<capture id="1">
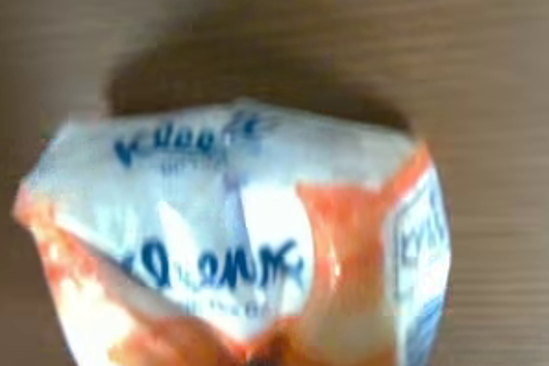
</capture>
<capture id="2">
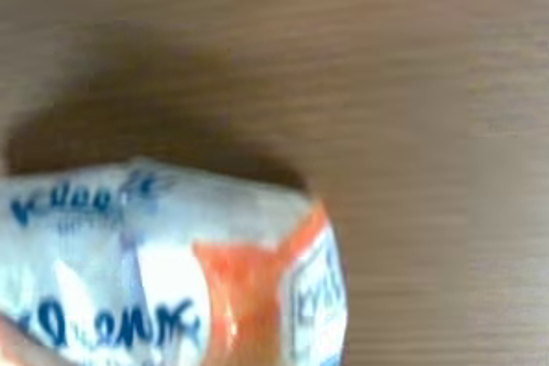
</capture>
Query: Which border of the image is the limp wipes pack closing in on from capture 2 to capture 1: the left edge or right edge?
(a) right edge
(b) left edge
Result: (a)
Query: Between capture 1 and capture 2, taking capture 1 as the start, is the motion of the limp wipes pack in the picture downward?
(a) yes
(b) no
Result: (a)
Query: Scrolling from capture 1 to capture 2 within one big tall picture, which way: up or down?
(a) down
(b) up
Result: (b)
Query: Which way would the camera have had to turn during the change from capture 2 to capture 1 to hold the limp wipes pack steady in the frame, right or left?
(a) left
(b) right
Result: (b)
